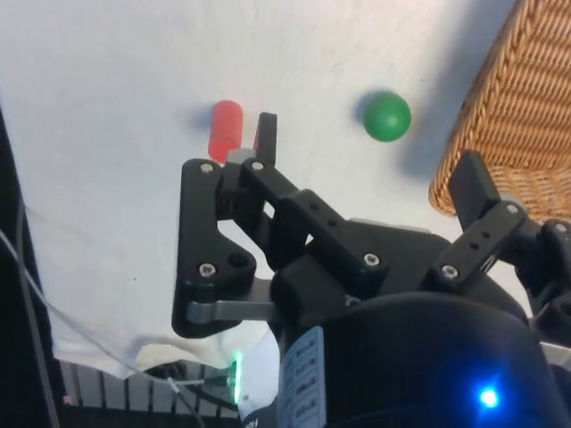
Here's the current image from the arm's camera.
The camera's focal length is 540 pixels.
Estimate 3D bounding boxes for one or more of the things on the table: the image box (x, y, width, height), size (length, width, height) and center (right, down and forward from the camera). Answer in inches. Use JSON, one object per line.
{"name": "green ball", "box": [364, 92, 47, 50], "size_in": [1.5, 1.3, 1.6], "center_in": [3.6, -3.7, 19.5]}

